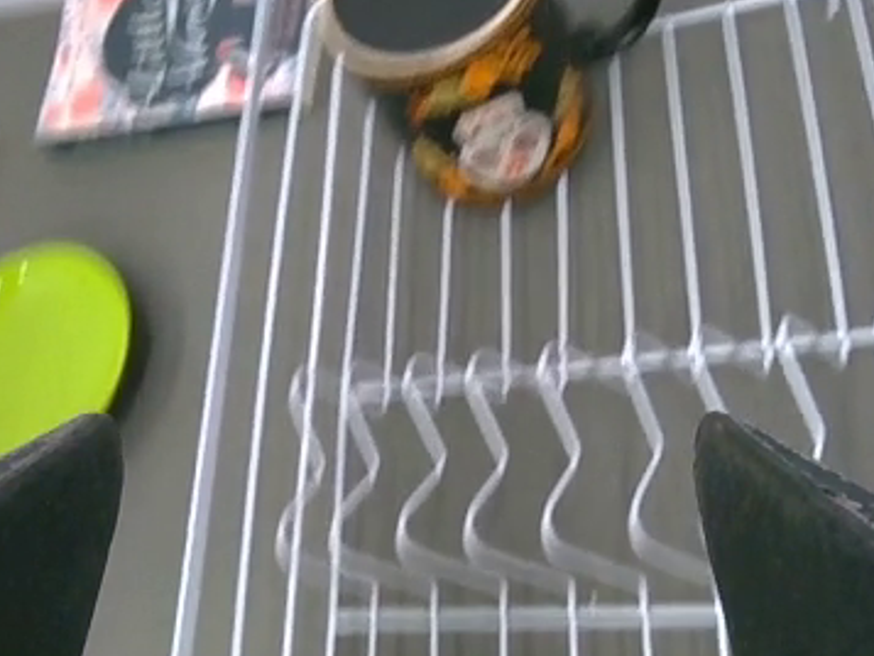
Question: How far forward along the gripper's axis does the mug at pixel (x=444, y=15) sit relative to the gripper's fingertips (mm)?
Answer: 275mm

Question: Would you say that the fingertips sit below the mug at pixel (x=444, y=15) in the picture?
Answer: yes

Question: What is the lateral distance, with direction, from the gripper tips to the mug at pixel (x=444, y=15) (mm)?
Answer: 10mm to the right

